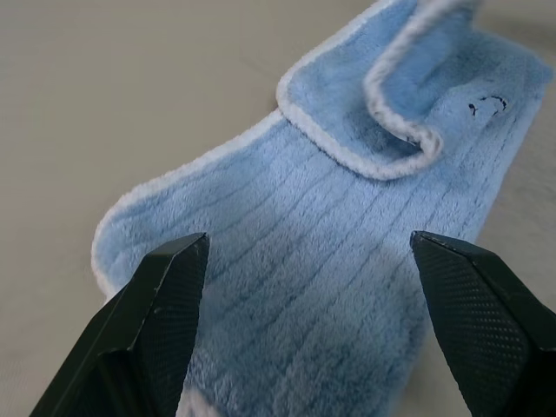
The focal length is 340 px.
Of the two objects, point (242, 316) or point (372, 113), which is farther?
point (372, 113)

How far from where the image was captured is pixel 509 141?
16.7cm

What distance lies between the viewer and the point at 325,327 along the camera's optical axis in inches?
4.07

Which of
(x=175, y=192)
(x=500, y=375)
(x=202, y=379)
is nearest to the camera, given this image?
(x=500, y=375)

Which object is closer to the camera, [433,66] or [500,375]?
[500,375]

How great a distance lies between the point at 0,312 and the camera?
0.104 metres

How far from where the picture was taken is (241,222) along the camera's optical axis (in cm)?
12.4

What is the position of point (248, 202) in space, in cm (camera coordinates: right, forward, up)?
(-1.1, 12.9, 0.3)

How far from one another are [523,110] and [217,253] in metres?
0.177

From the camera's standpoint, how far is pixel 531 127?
17.8cm

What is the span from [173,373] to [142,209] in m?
0.061

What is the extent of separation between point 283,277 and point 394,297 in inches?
1.46

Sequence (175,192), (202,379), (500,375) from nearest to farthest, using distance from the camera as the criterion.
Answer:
1. (500,375)
2. (202,379)
3. (175,192)

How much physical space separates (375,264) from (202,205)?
6.4cm

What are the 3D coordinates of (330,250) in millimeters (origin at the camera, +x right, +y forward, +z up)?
(19, 122, -15)

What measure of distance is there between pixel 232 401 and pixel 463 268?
65 millimetres

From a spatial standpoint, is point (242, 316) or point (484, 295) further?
point (242, 316)

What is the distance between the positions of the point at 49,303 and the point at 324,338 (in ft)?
0.282

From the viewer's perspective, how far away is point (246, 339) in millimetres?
98

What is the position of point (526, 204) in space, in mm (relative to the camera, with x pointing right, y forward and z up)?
(108, 148, 2)

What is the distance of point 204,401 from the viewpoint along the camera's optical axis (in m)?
0.085

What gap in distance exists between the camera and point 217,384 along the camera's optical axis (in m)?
0.088

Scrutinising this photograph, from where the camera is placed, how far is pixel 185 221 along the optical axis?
0.387 feet
